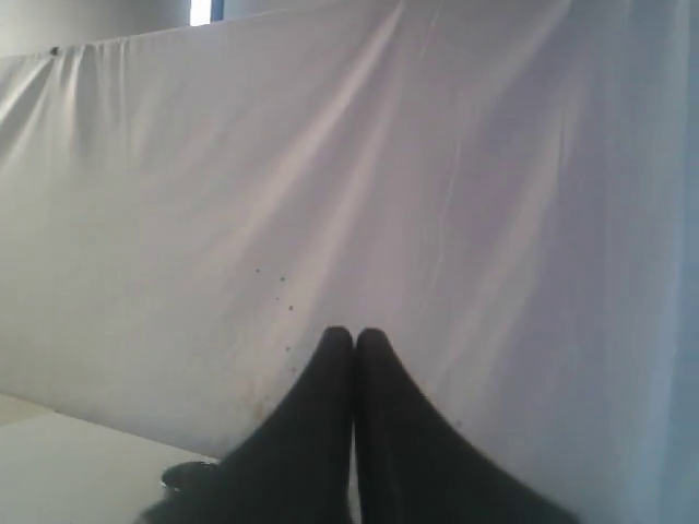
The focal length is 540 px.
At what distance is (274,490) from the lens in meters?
0.061

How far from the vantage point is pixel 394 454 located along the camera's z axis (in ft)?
0.237

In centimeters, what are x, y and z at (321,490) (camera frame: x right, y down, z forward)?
(-0.3, 2.9, 6.1)

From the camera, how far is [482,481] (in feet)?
0.212

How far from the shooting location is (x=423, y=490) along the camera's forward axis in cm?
6.2

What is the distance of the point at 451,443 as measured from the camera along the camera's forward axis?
0.076 meters

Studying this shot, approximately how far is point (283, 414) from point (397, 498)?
0.084ft

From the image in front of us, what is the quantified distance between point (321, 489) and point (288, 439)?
0.046ft

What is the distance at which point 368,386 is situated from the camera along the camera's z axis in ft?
0.313

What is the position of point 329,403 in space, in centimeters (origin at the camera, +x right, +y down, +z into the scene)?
(-0.3, 2.6, 8.5)

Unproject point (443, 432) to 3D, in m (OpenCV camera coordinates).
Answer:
(0.014, 0.029, 0.080)

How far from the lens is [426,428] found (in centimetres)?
8.0

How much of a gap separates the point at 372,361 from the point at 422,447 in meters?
0.027

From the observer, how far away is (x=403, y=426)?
0.259ft

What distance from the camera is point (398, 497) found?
62 mm
